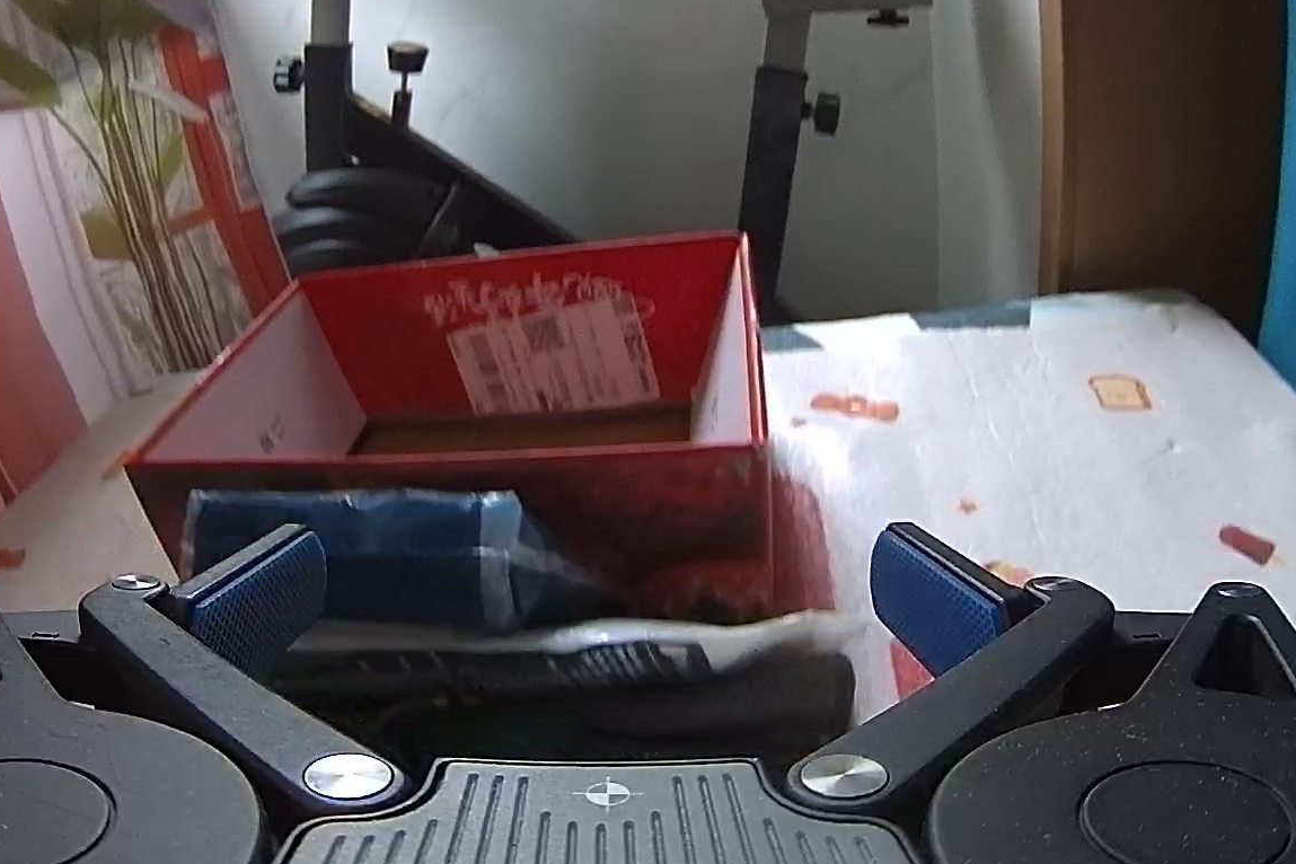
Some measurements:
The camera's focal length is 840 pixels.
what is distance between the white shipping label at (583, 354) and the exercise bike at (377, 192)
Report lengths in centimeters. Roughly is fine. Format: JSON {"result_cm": 63}
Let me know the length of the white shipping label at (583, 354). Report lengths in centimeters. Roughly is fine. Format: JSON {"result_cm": 13}
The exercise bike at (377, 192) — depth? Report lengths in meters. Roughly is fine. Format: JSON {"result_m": 1.07}
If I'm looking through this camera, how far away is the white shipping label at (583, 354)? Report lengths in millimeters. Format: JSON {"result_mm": 542}
